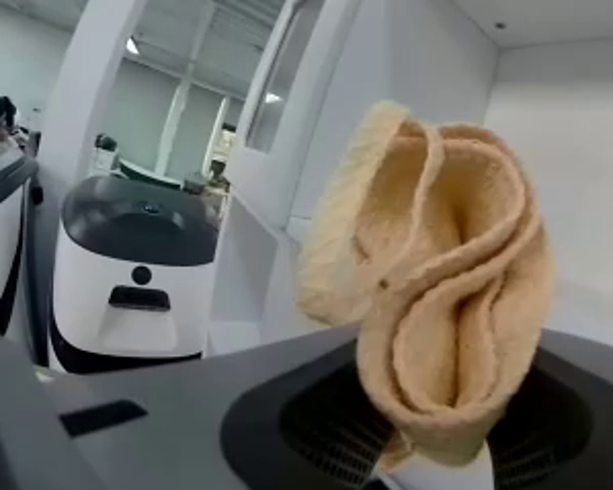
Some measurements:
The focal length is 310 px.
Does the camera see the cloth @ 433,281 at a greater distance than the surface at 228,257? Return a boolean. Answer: false
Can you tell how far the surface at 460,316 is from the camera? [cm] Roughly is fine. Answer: 8 centimeters
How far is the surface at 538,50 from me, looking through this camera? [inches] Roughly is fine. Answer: 11 inches
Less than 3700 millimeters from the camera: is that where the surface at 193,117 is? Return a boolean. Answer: false
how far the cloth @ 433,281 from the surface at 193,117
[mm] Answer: 5647 millimeters
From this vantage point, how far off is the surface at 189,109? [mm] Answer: 4931 millimeters
